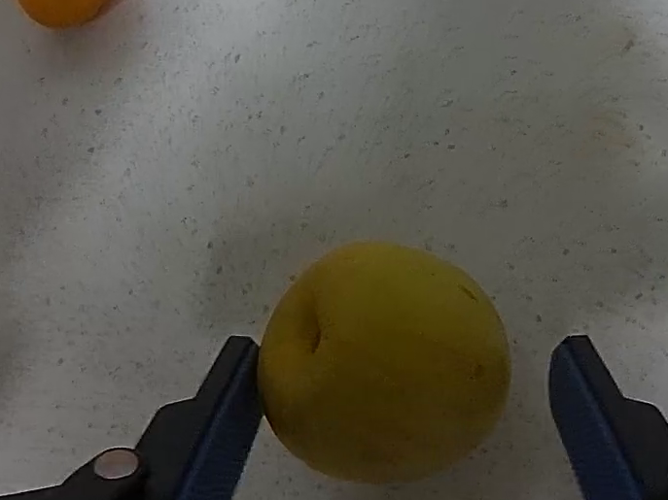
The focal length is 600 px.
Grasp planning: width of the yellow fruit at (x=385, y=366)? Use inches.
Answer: 1.8 in.
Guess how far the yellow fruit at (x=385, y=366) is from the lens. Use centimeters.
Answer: 9.4 cm.
